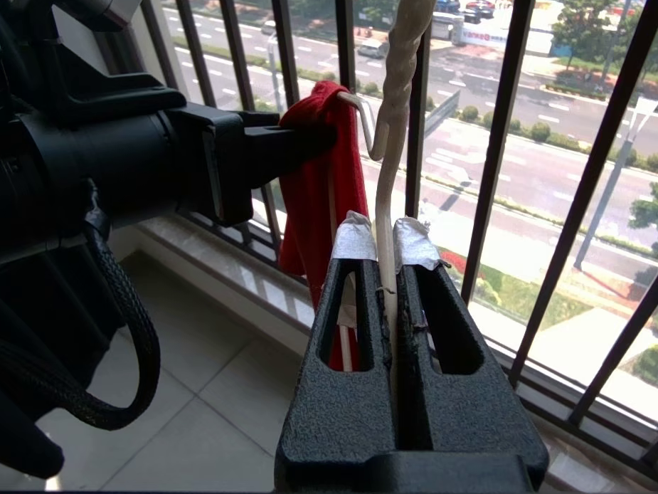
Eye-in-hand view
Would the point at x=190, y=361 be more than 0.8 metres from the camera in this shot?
yes
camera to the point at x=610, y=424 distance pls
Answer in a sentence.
The point at x=610, y=424 has a depth from the camera of 91.0 centimetres.
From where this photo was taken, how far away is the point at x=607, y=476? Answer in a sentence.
Looking through the camera, the point at x=607, y=476 is about 88.0 centimetres away.
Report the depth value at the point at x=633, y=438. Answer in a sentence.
Measured from the camera, the point at x=633, y=438 is 88.7 centimetres away.
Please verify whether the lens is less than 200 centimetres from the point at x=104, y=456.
yes
